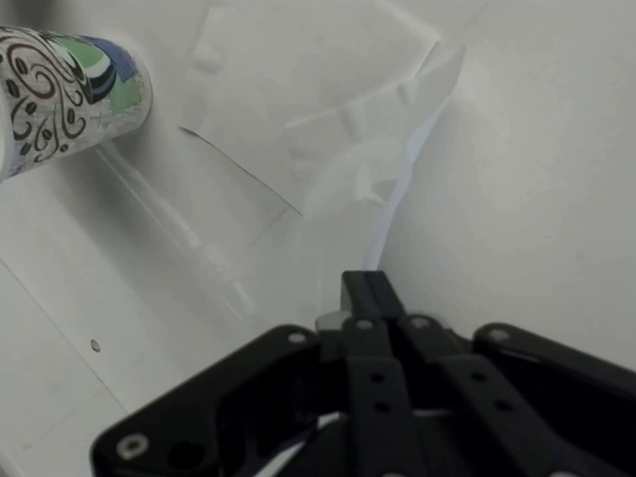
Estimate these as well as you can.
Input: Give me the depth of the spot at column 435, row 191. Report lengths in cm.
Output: 27
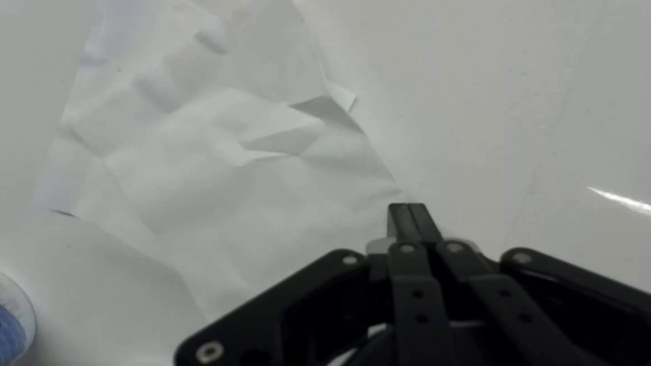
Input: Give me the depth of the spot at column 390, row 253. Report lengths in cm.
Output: 13
